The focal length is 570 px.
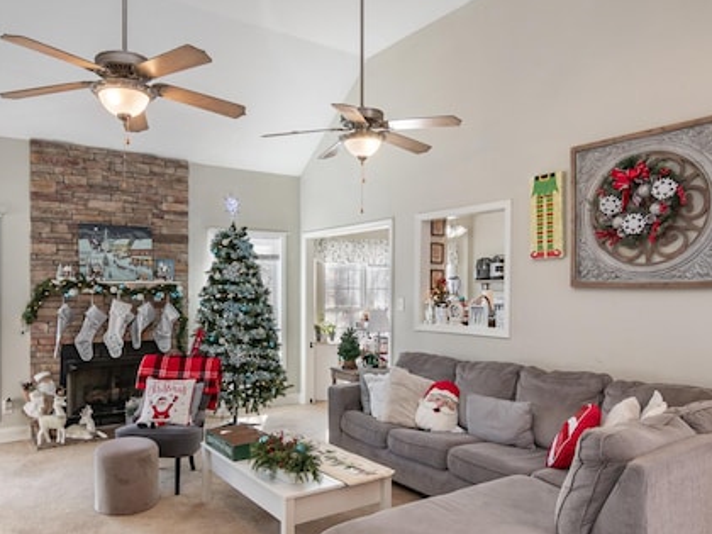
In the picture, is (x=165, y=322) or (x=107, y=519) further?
(x=165, y=322)

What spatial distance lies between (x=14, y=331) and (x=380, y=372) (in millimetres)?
3459

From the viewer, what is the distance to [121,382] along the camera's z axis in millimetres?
5626

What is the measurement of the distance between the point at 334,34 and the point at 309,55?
37cm

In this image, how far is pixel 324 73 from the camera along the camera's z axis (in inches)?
231

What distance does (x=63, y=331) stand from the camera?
17.2 ft

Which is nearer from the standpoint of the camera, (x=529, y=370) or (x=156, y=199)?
(x=529, y=370)

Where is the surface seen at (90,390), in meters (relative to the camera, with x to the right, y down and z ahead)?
(-2.67, 1.24, 5.43)

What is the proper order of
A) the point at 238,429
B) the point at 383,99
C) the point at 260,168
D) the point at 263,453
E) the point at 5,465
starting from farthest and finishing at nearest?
the point at 260,168 > the point at 383,99 > the point at 5,465 > the point at 238,429 > the point at 263,453

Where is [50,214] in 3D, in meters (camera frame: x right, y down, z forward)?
(-2.97, -0.51, 5.30)

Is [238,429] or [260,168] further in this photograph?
[260,168]

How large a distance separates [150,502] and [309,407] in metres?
3.34

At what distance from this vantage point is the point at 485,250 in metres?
7.20

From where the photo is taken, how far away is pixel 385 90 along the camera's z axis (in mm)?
5623

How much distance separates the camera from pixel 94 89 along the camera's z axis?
8.52 ft

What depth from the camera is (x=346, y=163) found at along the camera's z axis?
624cm

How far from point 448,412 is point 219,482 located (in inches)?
69.6

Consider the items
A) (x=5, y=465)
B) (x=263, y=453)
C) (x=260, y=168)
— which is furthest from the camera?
(x=260, y=168)

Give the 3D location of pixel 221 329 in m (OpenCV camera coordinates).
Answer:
(-1.34, 0.63, 5.49)

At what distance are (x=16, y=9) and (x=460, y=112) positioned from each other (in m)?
3.54

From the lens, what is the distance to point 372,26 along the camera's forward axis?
17.0 ft

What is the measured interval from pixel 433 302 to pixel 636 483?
10.9ft

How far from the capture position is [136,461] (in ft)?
11.2
